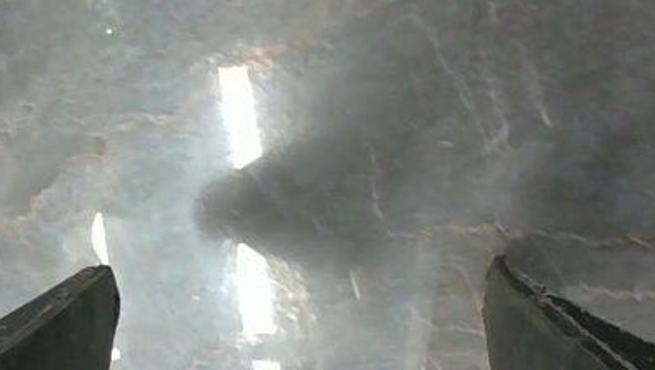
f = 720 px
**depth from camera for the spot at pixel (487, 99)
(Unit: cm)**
14

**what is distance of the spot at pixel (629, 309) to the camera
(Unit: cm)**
15

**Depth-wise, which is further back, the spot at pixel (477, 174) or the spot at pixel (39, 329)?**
spot at pixel (477, 174)

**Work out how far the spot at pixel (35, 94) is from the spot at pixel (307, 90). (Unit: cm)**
7

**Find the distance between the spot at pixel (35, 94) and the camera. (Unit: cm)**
17

